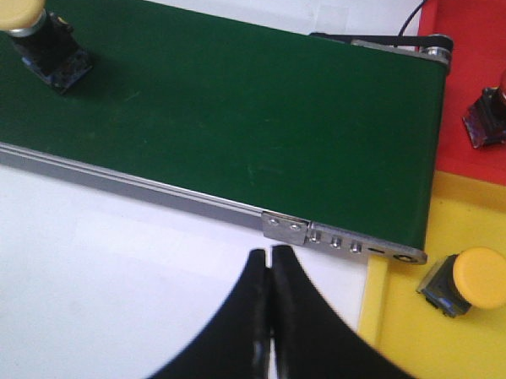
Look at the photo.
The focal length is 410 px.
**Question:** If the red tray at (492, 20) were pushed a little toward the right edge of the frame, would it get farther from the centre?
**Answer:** Yes

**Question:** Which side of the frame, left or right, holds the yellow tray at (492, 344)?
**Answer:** Right

